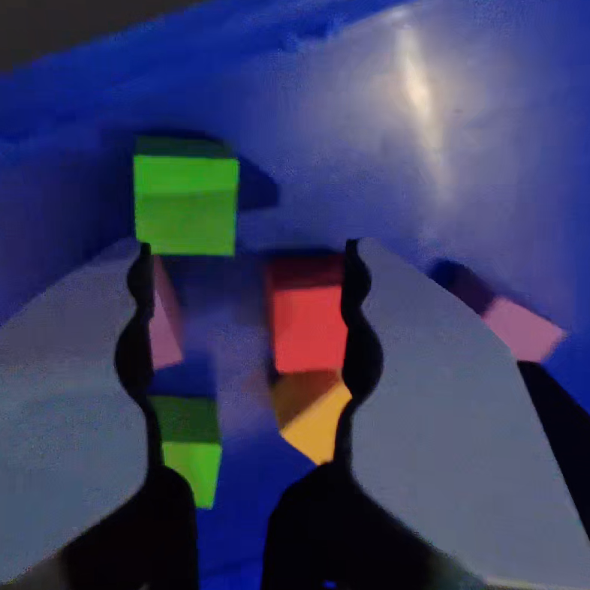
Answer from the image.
- Compute the depth of the yellow cube at x=313, y=421 in camera coordinates. (Unit: cm)
- 18.3cm
- Compute the depth of the green cube at x=186, y=199 in camera coordinates. (Unit: cm)
- 14.7cm
- Compute the depth of pixel x=16, y=496 in camera coordinates. (Unit: cm)
- 6.9cm
- Compute the depth of the red cube at x=305, y=320 in camera coordinates. (Unit: cm)
- 16.7cm
- Compute the depth of pixel x=206, y=376 in camera coordinates. (Unit: cm)
- 20.0cm
- Compute the depth of pixel x=103, y=516 in camera coordinates. (Unit: cm)
- 6.8cm
- depth from camera for pixel x=124, y=549
(Unit: cm)
- 6.9cm
